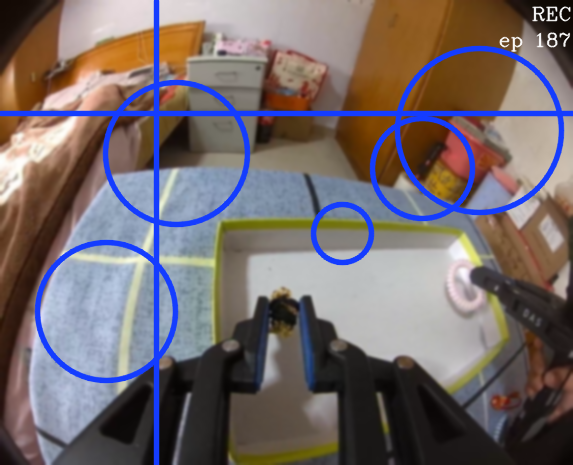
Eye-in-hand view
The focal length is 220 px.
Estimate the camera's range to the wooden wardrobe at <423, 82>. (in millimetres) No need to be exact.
564 mm

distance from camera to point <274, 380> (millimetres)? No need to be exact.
118 mm

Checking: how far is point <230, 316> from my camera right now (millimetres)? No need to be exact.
138 mm

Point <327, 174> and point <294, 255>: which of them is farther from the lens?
Point <327, 174>

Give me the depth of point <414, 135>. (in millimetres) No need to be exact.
759 mm

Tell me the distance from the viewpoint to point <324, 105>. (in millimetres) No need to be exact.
1367 mm

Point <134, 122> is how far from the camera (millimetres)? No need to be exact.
538 mm

